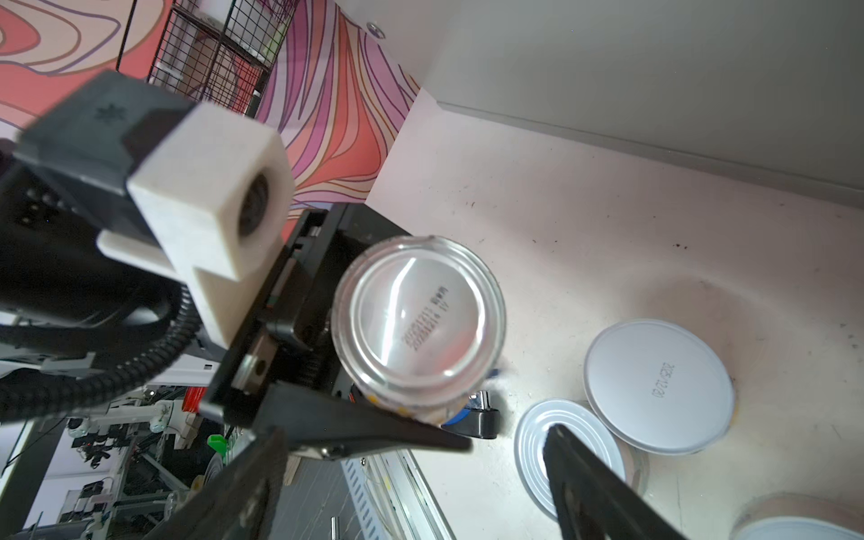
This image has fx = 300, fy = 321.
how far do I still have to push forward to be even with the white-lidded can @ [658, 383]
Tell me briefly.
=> The white-lidded can @ [658, 383] is 2.9 inches ahead.
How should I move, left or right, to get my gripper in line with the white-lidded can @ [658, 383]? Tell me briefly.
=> From what I can see, right.
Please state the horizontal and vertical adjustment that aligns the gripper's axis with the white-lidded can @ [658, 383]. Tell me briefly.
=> Go 6.0 inches to the right and 2.2 inches down.
